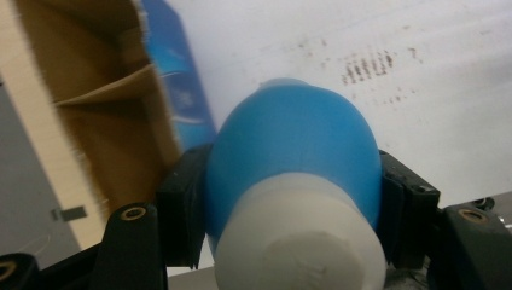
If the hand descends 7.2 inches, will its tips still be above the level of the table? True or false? true
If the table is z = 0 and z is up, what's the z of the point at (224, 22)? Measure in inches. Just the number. 0.0
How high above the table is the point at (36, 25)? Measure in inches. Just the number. 5.6
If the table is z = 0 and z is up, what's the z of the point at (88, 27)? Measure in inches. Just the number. 2.3
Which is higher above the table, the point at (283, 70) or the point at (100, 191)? point at (100, 191)
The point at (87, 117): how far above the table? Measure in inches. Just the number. 5.2
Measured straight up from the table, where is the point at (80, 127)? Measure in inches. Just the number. 5.7
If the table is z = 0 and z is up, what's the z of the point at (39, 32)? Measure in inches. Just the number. 5.7
